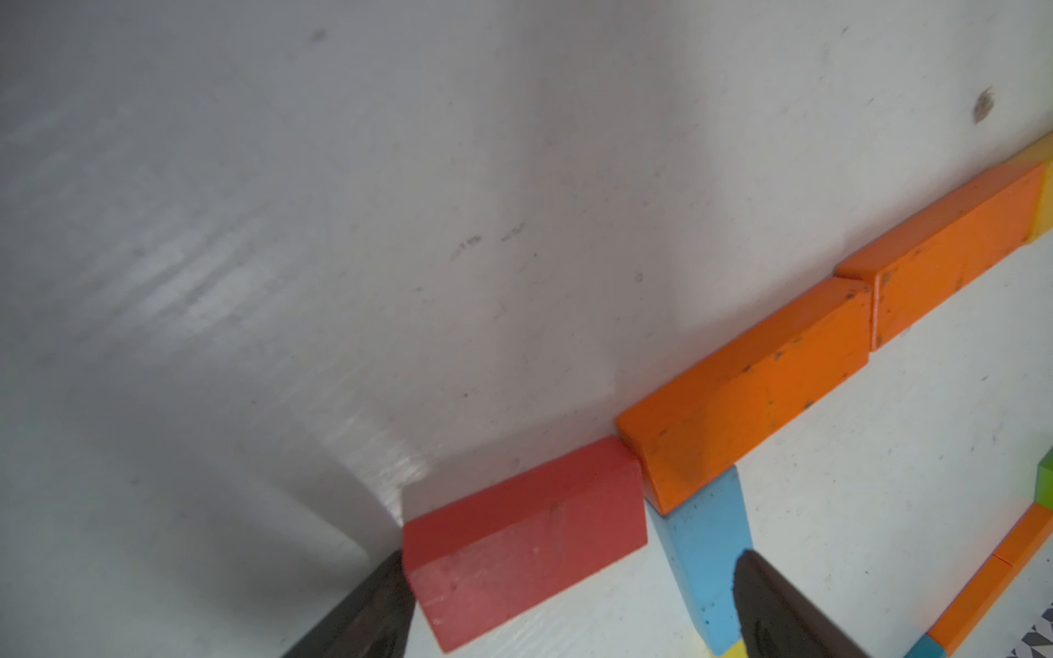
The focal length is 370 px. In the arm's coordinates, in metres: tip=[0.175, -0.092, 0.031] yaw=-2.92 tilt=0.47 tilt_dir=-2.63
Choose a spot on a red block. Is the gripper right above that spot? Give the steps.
Red block: pixel (510, 544)
Spot straight below the gripper: (556, 556)
Gap right in the picture: about -0.013 m
Gap up in the picture: about 0.008 m
Picture right, in the arm's axes = (cos(yaw), sin(yaw)) = (cos(-2.92), sin(-2.92)) = (-0.976, -0.220)
Picture up, in the arm's axes = (-sin(yaw), cos(yaw)) = (0.220, -0.976)
Move = gap right * picture right + gap up * picture up = -0.013 * (-0.976, -0.220) + 0.008 * (0.220, -0.976) = (0.014, -0.005) m
Target = tip + move = (0.175, -0.092) + (0.014, -0.005) = (0.189, -0.097) m
Distance to move = sqrt(0.014^2 + (-0.005)^2) = 0.015 m
Lined up (within 0.02 m)? 0.015 < 0.02, so yes
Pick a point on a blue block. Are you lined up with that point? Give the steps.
Blue block: pixel (703, 533)
Spot straight below the gripper: (556, 556)
Gap right in the picture: about 0.051 m
Gap up in the picture: about -0.013 m (measured parallel to the ground, though from here the point appears above the landing spot)
Picture right, in the arm's axes = (cos(yaw), sin(yaw)) = (cos(-2.92), sin(-2.92)) = (-0.976, -0.220)
Picture up, in the arm's axes = (-sin(yaw), cos(yaw)) = (0.220, -0.976)
Move = gap right * picture right + gap up * picture up = 0.051 * (-0.976, -0.220) + (-0.013) * (0.220, -0.976) = (-0.053, 0.001) m
Target = tip + move = (0.175, -0.092) + (-0.053, 0.001) = (0.122, -0.091) m
Distance to move = sqrt((-0.053)^2 + 0.001^2) = 0.053 m
Lined up (within 0.02 m)? 0.053 >= 0.02, so no
